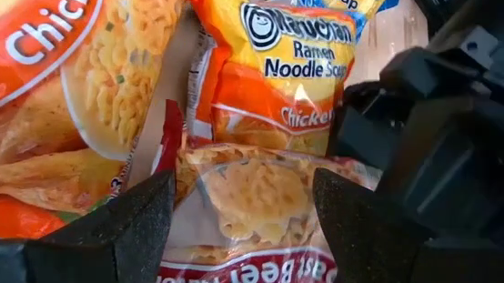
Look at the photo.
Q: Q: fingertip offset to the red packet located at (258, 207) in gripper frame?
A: Right 0.7 cm, down 1.5 cm, forward 0.4 cm
